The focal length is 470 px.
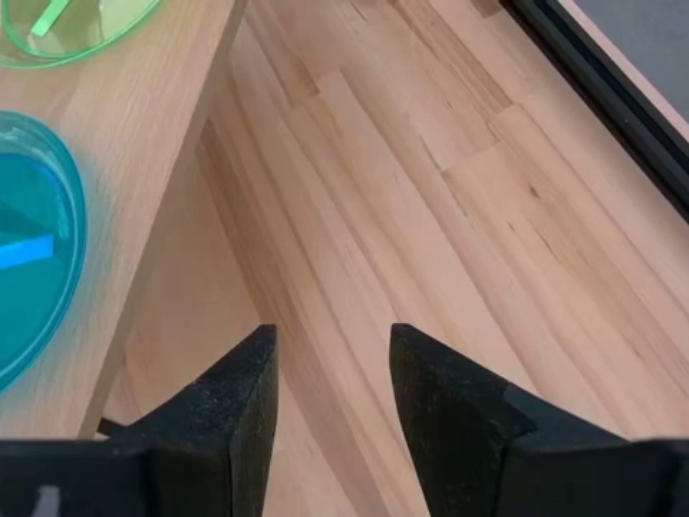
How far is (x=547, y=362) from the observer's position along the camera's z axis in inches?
12.00

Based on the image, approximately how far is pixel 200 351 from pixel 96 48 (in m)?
0.210

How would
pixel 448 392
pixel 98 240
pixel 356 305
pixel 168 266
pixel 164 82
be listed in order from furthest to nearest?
1. pixel 168 266
2. pixel 356 305
3. pixel 164 82
4. pixel 98 240
5. pixel 448 392

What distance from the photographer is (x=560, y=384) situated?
30.0cm

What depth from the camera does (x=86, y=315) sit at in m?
0.198

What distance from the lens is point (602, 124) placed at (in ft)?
1.129

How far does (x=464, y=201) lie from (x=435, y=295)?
71 millimetres

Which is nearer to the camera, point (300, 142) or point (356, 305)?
point (356, 305)

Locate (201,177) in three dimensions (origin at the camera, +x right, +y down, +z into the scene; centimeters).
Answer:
(-11.9, -6.8, 38.0)

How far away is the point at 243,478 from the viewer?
0.210 feet

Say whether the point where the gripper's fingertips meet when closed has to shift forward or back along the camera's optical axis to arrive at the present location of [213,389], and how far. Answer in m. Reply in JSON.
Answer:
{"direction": "back", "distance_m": 0.040}

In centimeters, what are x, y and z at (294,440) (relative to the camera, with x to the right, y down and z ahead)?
(-3.4, 12.2, 31.1)

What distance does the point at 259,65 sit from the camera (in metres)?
0.403

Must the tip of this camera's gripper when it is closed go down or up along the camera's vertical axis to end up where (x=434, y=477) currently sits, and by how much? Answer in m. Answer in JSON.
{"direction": "down", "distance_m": 0.020}

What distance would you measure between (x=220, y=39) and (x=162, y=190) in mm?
84

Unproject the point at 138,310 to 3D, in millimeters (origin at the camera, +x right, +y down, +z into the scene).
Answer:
(-94, 24, 204)

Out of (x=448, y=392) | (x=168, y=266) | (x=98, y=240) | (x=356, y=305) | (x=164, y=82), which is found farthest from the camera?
(x=168, y=266)

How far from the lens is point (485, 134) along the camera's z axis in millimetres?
354

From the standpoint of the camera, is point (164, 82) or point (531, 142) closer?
point (164, 82)

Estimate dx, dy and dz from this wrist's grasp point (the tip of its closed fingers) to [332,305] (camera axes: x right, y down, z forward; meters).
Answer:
(-0.008, 0.014, 0.224)

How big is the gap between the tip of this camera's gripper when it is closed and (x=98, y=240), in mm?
153

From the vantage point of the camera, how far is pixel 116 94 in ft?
0.759

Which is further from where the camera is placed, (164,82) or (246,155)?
(246,155)

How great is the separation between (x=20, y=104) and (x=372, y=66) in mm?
257

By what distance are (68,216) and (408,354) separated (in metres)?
0.189

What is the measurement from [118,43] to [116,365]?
17.1 centimetres

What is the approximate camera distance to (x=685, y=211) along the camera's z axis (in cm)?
31.8
